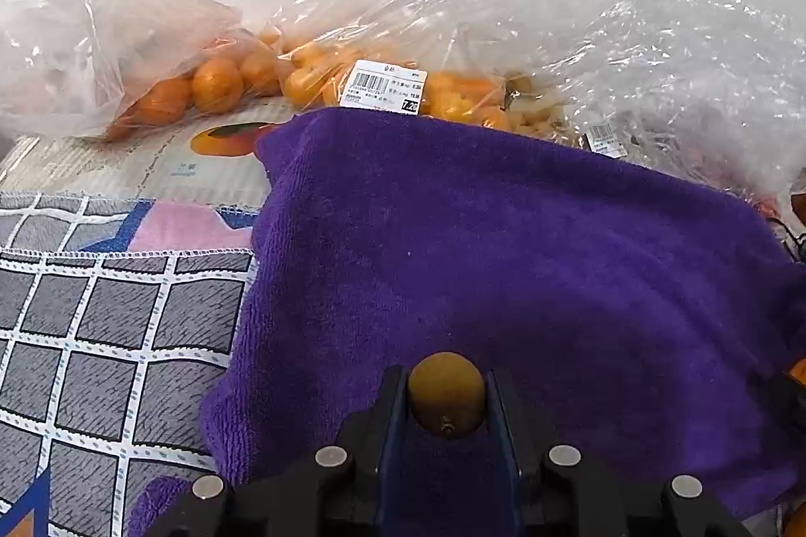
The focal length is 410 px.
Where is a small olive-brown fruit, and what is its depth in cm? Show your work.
Location: (447, 390)
Endpoints: (447, 352), (447, 438)
Size in pixels = 438 − 352 = 86 px
Actual size ≈ 2.5 cm
Distance from the camera = focal length × actual size / size in pixels = 410 × 2.5 / 86 = 11.9 cm
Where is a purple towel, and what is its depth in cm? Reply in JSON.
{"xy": [518, 273], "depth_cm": 19.2}
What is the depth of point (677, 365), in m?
0.18
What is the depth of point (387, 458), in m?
0.08
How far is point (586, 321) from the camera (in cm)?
18.3
